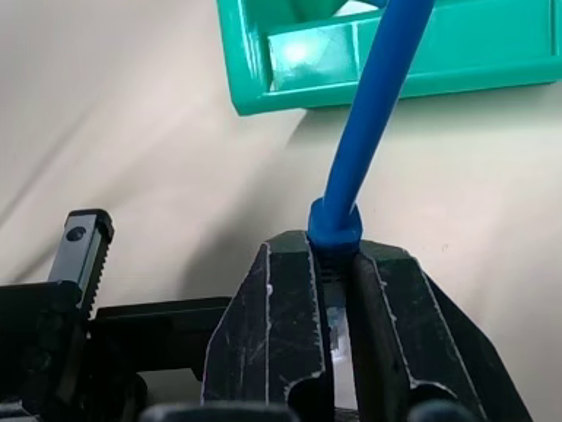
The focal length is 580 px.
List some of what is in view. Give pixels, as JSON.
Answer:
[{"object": "blue cable", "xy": [389, 83]}]

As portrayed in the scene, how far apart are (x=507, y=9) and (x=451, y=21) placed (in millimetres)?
15

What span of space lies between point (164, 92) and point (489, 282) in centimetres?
16.8

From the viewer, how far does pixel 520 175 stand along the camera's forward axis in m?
0.173

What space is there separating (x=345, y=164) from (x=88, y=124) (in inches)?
8.31

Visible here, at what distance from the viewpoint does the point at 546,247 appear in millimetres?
156

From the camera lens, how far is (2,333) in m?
0.133

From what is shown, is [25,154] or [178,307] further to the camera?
[25,154]

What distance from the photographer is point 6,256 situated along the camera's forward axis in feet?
0.762

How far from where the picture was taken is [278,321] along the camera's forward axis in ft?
0.239

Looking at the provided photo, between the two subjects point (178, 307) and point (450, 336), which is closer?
point (450, 336)

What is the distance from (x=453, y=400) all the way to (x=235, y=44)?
0.501ft

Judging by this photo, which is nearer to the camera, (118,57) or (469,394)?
(469,394)

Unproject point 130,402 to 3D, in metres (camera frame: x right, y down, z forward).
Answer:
(-0.042, 0.054, 0.161)

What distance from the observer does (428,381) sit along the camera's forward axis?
0.065 metres

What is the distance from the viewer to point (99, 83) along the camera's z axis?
0.936 ft

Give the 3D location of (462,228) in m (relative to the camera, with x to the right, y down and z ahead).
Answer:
(0.053, 0.005, 0.169)

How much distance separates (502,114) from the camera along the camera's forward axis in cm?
19.1
